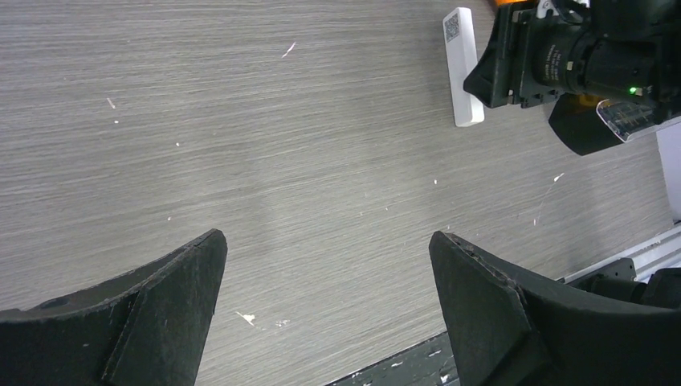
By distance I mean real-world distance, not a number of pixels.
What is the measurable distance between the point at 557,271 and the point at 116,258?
0.581m

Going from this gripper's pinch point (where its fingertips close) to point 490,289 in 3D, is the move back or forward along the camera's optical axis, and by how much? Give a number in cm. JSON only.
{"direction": "back", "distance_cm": 5.5}

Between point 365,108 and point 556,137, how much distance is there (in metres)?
0.333

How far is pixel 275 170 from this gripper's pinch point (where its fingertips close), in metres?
0.240

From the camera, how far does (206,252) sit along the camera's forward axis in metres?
0.121

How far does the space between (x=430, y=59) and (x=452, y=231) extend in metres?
0.229

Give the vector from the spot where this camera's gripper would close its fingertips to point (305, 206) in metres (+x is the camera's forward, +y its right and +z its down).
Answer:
(0.236, -0.036, -0.005)

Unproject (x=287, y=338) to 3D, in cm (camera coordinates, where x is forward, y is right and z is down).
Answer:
(37.0, -5.6, 15.5)

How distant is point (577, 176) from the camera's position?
55.6 cm

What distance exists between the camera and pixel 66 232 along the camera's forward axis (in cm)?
30.3

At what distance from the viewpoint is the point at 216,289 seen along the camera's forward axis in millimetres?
132

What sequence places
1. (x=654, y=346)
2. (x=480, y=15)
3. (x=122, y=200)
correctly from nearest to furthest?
1. (x=654, y=346)
2. (x=122, y=200)
3. (x=480, y=15)

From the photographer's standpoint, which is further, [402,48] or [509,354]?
[402,48]

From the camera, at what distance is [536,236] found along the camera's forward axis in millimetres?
513

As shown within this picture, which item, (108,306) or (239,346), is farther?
(239,346)

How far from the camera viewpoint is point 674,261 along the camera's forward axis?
63.9 cm

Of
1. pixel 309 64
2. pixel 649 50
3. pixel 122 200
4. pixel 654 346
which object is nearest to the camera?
pixel 654 346

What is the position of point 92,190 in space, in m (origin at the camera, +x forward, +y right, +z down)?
(0.313, -0.225, -0.003)

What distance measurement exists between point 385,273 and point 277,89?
0.246 meters

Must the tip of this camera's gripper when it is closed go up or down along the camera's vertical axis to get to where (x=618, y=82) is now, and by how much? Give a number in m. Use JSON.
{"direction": "up", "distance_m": 0.104}

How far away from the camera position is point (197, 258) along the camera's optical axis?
0.369ft

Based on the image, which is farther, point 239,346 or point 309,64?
point 309,64

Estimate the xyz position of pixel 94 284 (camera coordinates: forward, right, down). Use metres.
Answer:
(0.309, -0.222, 0.081)

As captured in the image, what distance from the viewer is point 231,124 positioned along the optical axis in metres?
0.361

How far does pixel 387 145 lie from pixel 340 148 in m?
0.063

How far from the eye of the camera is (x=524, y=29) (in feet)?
1.060

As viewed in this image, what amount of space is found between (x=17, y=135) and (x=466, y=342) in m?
0.380
